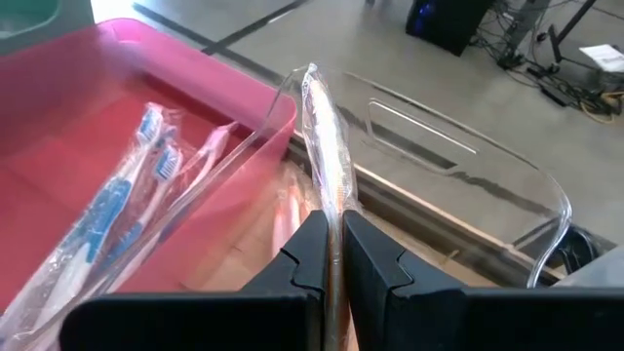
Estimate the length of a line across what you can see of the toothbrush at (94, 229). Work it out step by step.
True span ≈ 15.3 cm
Edge pixels: (46, 322), (157, 111)
Span in the image = sqrt((157 - 46)^2 + (322 - 111)^2) = 238 px
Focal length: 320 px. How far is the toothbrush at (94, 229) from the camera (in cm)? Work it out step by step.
Distance = focal length * true span / span in the image = 320 * 15.3 / 238 = 20.6 cm
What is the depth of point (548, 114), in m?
1.988
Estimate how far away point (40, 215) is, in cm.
21.7
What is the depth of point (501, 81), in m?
2.147
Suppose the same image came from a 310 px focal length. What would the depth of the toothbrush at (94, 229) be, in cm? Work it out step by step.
Distance = focal length * true span / span in the image = 310 * 15.3 / 238 = 19.9 cm
